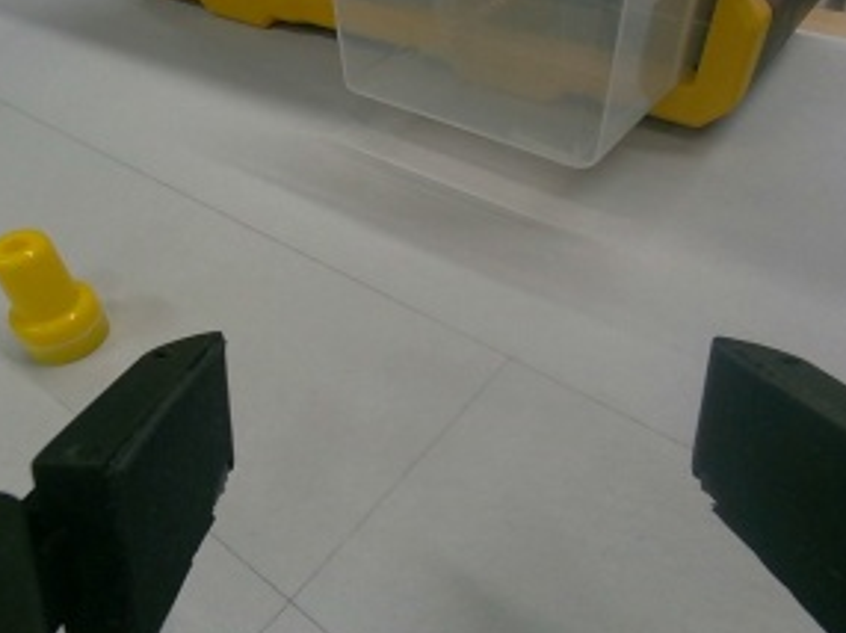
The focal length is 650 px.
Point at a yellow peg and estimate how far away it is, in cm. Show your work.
Pixel: (48, 300)
Edge pixels: (14, 232), (77, 359)
Span in the image = √((77 - 14)² + (359 - 232)²) = 142 px
Physical span ≈ 4.1 cm
Depth = focal length · physical span / span in the image = 650 · 4.1 / 142 = 18.8 cm
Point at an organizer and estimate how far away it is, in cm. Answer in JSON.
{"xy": [729, 48], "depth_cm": 23.8}
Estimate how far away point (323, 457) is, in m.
0.17
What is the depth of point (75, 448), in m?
0.07
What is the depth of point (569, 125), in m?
0.22
